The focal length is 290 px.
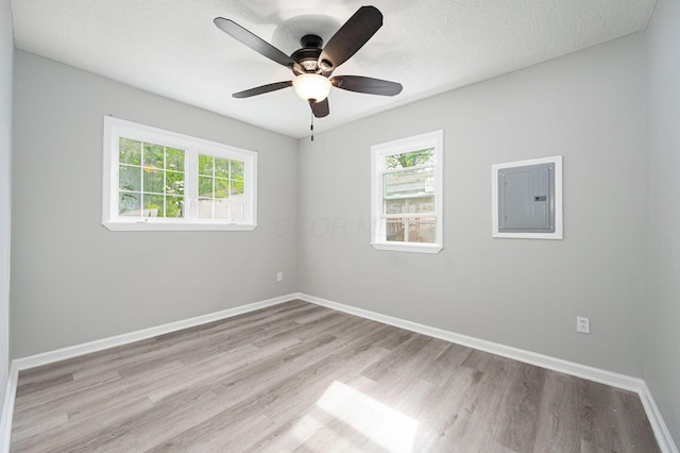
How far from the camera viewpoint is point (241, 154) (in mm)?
3896

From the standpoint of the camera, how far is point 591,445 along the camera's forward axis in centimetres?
157

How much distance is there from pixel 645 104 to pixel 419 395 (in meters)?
2.59

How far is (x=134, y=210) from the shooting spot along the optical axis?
301cm

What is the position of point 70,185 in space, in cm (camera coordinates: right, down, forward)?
(-238, -36, 254)

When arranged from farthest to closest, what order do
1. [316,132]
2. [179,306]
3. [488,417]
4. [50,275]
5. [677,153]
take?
[316,132] → [179,306] → [50,275] → [488,417] → [677,153]

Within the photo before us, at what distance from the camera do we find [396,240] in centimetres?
354

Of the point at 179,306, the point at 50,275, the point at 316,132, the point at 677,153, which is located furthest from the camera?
the point at 316,132

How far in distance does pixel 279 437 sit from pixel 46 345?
2295mm

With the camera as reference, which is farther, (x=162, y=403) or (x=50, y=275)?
(x=50, y=275)

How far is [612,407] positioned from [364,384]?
1.61 m

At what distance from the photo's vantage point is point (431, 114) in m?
3.12

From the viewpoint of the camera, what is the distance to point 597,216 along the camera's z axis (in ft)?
7.19

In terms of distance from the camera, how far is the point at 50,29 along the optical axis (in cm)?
207

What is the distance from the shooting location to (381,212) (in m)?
3.68

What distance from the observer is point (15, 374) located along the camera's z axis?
7.16ft

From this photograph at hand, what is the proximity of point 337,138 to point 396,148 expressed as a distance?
0.99 metres

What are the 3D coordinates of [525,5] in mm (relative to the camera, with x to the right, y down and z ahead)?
(1183, -1407, 1837)

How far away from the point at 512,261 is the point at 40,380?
393cm

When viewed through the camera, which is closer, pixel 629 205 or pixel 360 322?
pixel 629 205

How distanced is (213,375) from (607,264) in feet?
10.3

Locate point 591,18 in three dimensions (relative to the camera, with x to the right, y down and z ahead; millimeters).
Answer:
(1681, -1390, 1926)

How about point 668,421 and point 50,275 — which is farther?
point 50,275
